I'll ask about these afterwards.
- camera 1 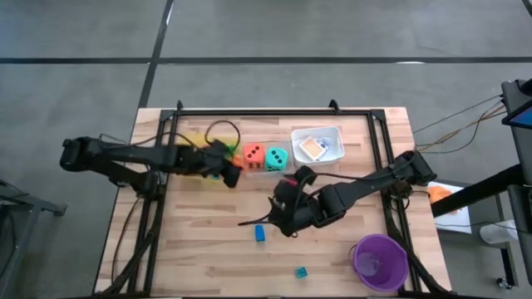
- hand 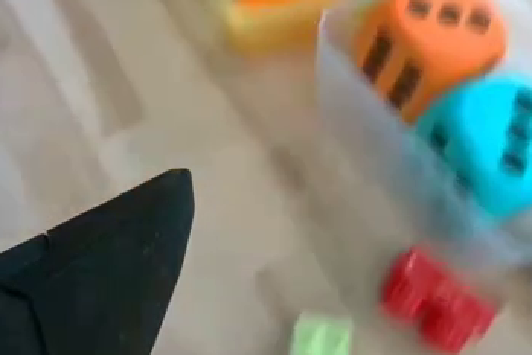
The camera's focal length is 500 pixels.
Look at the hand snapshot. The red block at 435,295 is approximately 1.7 inches in width.
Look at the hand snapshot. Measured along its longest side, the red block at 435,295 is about 2.4 inches.
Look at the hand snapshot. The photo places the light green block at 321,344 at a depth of 10.9 inches.
